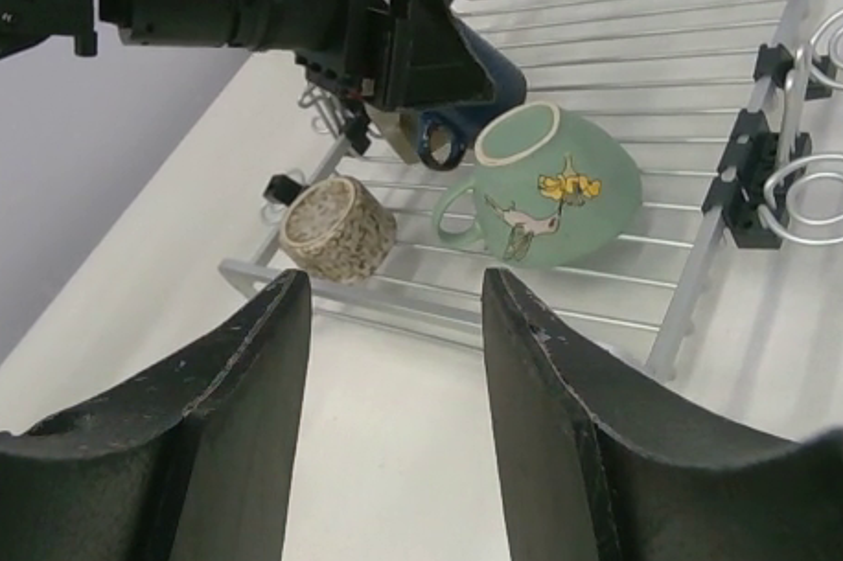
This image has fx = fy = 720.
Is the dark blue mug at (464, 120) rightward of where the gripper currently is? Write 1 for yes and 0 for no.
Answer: 1
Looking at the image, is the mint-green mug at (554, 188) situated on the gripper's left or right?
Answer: Going by the photo, right.
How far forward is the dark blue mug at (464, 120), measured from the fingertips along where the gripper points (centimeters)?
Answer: Around 23.8 centimeters to go.
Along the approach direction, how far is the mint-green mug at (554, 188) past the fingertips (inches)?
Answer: Looks like 6.0 inches.
